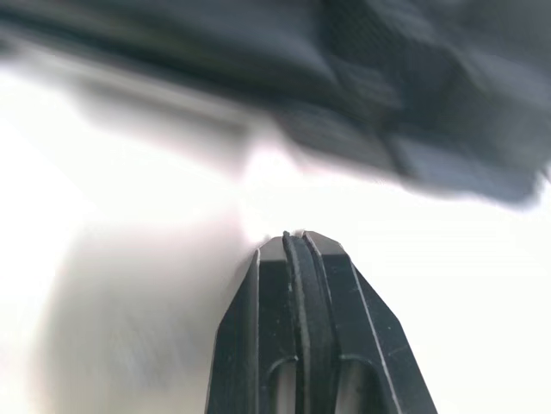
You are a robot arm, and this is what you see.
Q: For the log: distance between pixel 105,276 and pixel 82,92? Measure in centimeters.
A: 4.9 centimeters
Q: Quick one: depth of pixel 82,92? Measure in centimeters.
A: 9.1 centimeters
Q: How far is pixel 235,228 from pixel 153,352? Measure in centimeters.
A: 3.7 centimeters
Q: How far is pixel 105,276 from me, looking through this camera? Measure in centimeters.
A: 8.4 centimeters
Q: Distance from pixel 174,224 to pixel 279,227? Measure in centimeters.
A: 3.0 centimeters
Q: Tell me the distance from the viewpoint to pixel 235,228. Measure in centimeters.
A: 9.6 centimeters
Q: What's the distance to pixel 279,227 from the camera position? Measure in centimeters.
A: 9.9 centimeters
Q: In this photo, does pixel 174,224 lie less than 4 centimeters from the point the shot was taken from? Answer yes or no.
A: no
